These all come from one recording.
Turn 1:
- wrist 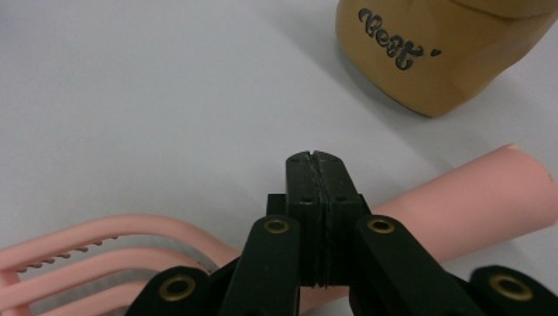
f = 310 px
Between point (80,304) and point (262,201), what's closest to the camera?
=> point (80,304)
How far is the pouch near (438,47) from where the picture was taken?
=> 4.3 in
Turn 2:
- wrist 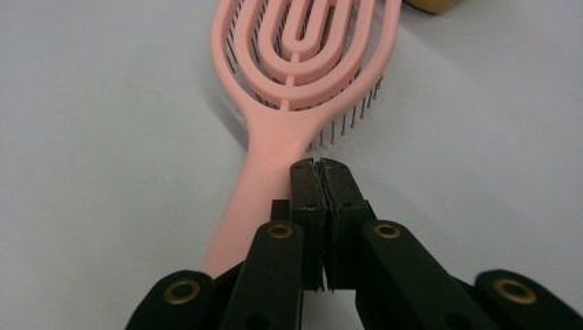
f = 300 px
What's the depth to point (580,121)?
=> 5.7 in
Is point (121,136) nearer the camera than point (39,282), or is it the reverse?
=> point (39,282)
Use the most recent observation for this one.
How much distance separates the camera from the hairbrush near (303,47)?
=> 4.5 in
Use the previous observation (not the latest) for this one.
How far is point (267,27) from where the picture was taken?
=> 6.7 in
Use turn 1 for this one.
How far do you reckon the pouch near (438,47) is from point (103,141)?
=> 5.7 in
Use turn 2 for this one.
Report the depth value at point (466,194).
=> 5.0 in
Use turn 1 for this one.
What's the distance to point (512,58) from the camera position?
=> 4.3 in
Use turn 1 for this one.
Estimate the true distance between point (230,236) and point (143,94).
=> 3.3 in
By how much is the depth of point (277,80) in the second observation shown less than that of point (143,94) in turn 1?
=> 1.3 in
